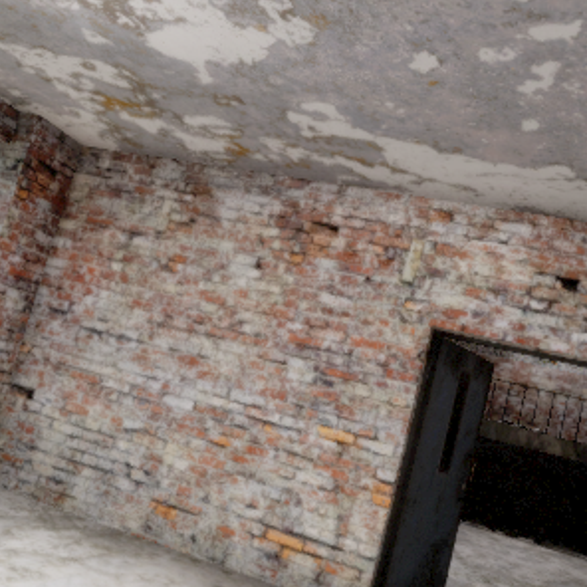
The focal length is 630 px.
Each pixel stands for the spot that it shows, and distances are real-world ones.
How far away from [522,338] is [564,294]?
1.45 ft

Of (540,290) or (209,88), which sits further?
(540,290)

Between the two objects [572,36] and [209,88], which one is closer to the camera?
[572,36]

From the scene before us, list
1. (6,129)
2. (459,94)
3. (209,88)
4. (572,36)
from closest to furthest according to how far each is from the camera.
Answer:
(572,36), (459,94), (209,88), (6,129)

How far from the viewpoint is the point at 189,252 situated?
18.4 ft

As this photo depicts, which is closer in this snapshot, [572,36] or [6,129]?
[572,36]

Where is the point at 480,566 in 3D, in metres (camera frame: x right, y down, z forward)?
(2.23, 3.23, 7.20)

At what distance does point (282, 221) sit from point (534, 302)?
2.15 metres

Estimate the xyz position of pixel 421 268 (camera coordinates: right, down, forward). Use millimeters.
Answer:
(1020, -183, 4936)

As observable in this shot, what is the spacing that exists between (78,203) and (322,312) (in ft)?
8.62

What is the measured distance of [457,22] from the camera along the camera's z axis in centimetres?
282

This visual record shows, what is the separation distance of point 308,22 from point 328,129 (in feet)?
3.90

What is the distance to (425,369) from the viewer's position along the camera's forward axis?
4946 mm

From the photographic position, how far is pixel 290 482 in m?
4.88

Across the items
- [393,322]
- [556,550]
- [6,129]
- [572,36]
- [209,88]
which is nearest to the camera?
[572,36]

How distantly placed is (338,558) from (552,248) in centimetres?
282

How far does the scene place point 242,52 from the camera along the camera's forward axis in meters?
3.63

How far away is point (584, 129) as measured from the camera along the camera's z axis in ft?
11.1

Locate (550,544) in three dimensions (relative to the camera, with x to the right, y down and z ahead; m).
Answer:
(4.39, 4.28, 10.31)

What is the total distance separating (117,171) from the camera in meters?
6.05

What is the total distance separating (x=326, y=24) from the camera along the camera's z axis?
3.13 metres

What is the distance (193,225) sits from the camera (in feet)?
18.6

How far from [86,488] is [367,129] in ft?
12.3
